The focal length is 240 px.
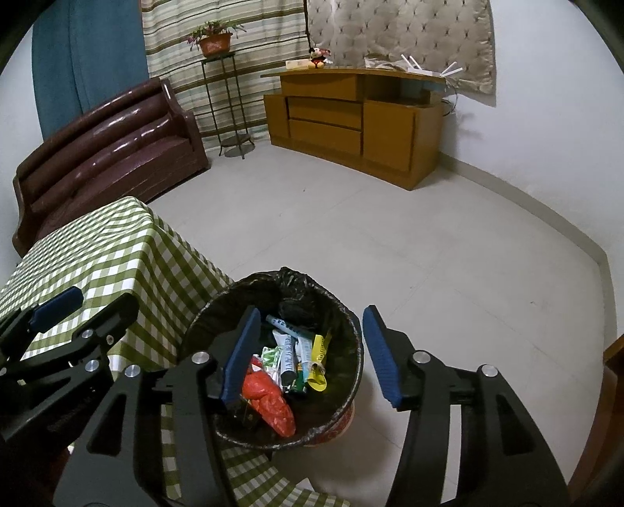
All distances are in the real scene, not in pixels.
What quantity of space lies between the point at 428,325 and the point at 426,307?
7.2cm

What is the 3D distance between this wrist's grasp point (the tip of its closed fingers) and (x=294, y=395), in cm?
19.8

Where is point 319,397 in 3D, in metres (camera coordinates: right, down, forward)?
(0.009, 0.170, 0.247)

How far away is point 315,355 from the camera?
289mm

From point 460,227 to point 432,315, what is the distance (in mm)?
560

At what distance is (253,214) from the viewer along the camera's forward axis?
1249 millimetres

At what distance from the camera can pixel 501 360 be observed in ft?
1.835

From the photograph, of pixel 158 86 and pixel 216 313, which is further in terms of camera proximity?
pixel 158 86

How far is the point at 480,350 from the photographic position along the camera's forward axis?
608 mm

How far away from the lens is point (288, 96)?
1.480 m

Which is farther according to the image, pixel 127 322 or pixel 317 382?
pixel 317 382

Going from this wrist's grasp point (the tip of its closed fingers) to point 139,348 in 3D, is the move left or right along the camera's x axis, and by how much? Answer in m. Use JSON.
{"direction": "left", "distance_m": 0.156}

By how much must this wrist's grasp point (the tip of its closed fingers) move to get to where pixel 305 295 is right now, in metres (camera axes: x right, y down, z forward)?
(-0.010, 0.017, 0.166)

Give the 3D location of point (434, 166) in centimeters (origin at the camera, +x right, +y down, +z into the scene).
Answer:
(83.3, -58.1, 142.7)

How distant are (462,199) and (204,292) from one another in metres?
1.411

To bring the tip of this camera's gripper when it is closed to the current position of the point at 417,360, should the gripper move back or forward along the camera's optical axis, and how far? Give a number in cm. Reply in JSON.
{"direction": "back", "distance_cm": 5.8}

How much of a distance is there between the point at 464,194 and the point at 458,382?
1.534 m

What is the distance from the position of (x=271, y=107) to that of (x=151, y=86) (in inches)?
47.46

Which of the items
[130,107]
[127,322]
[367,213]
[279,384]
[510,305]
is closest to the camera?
[127,322]

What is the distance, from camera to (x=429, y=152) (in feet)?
4.137

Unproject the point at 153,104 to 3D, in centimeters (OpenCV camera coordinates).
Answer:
(-143.1, -133.1, 153.0)

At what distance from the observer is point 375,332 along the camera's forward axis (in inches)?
3.83

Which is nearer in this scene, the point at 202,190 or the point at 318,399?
the point at 318,399

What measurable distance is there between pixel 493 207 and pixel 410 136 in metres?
0.682

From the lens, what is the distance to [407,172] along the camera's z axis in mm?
1217

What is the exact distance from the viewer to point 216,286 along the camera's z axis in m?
0.369

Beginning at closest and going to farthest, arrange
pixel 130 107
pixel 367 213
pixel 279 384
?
pixel 279 384 < pixel 367 213 < pixel 130 107
